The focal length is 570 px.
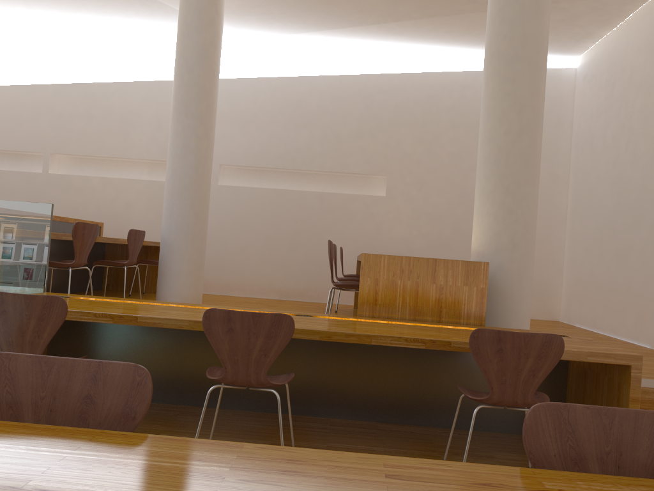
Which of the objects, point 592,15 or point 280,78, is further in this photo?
point 280,78

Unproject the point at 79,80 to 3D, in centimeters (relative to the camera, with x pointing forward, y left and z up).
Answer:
(739, 323, 216)

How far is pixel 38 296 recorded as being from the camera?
2387 millimetres

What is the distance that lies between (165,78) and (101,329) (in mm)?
4810

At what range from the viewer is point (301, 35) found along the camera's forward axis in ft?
22.5

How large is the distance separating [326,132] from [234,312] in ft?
16.6

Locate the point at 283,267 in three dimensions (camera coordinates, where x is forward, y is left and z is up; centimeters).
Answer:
(709, 55, -28)

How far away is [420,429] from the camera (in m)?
3.24

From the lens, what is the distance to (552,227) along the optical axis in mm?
6949

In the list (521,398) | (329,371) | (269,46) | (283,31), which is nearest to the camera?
(521,398)

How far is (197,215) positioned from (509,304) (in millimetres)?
2939

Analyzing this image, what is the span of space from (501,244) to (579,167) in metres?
3.51

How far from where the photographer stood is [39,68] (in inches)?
292

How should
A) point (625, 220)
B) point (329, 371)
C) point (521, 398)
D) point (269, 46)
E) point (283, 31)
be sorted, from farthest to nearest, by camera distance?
point (269, 46) > point (283, 31) > point (625, 220) > point (329, 371) > point (521, 398)

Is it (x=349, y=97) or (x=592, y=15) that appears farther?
(x=349, y=97)

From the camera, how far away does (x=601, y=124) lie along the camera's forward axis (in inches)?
242

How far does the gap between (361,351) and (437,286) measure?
590mm

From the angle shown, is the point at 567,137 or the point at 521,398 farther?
the point at 567,137

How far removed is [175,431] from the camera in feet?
9.46

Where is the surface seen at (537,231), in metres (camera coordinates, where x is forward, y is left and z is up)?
(6.96, -2.59, 0.18)

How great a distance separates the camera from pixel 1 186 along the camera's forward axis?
7.28m

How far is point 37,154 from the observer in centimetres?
746

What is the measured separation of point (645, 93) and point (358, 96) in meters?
3.19
